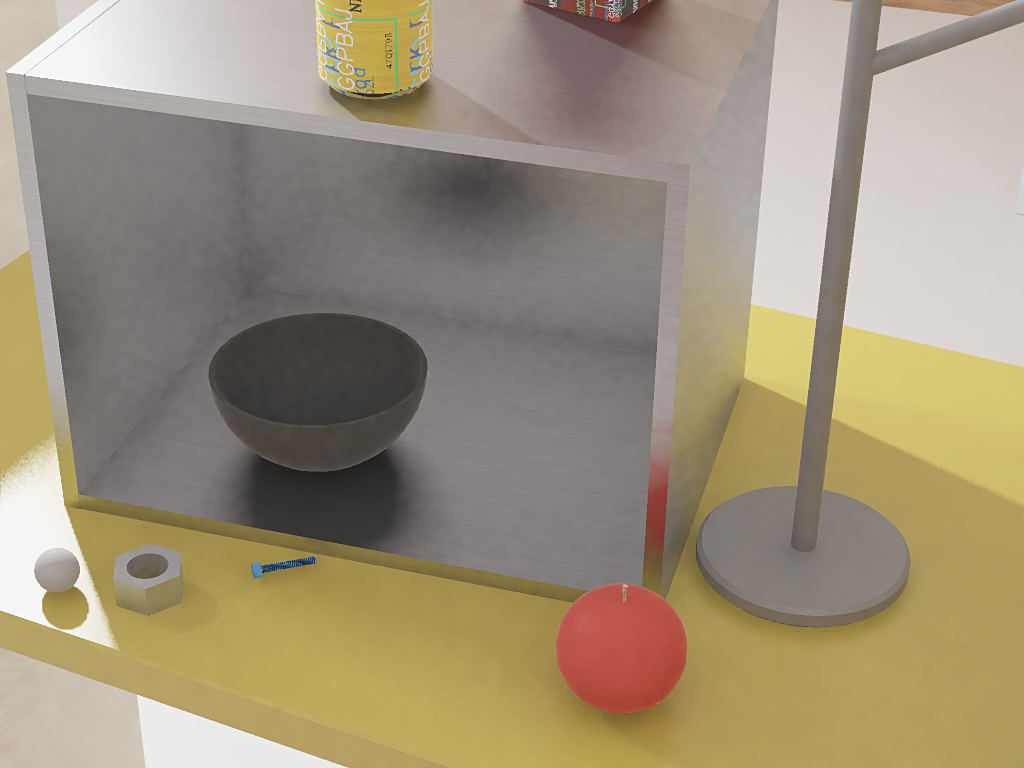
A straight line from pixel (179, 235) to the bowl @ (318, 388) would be 14.0 cm long.
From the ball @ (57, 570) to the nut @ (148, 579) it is 5.5 cm.
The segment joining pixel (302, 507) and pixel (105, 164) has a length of 24.5 cm.
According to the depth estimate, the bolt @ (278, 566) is 117.4 cm from the camera.
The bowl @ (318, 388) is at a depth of 130.9 cm.
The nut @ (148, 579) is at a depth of 113.8 cm.
